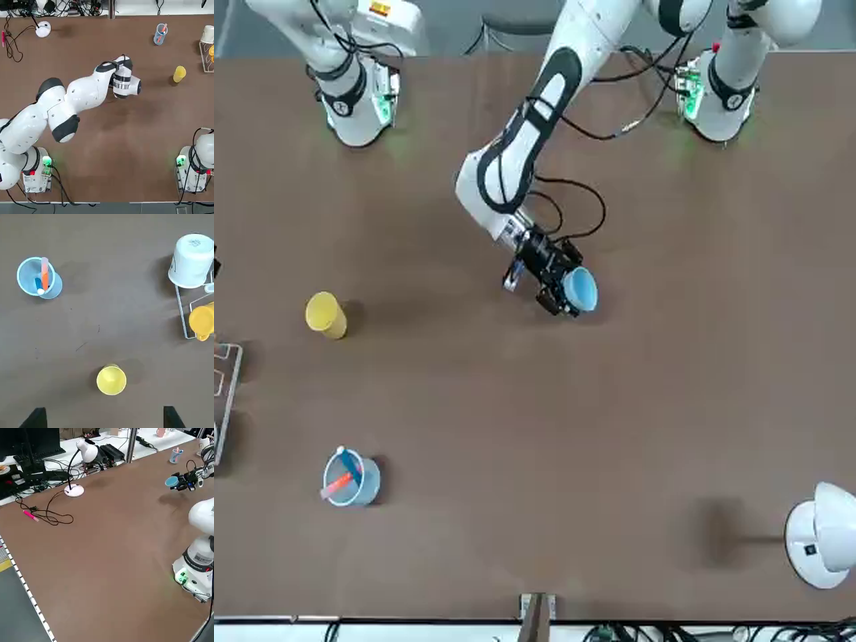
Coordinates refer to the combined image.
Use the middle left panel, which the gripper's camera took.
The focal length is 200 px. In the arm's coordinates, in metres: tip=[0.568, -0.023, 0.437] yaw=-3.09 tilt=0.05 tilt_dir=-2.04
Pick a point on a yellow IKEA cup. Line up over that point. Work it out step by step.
Yellow IKEA cup: pixel (111, 380)
Spot straight below the gripper: (111, 346)
Gap right in the picture ≈ -0.001 m
Gap up in the picture ≈ -0.099 m
Picture right, in the arm's axes = (cos(yaw), sin(yaw)) = (cos(-3.09), sin(-3.09)) = (-0.999, -0.052)
Picture up, in the arm's axes = (-sin(yaw), cos(yaw)) = (0.052, -0.999)
Move = gap right × picture right + gap up × picture up = -0.001 × (-0.999, -0.052) + (-0.099) × (0.052, -0.999) = (-0.004, 0.099) m
Target = tip + move = (0.568, -0.023) + (-0.004, 0.099) = (0.564, 0.076) m
Length of the move = √((-0.004)² + 0.099²) = 0.099 m
Lined up already (within 0.02 m)? 0.099 ≥ 0.02, so no
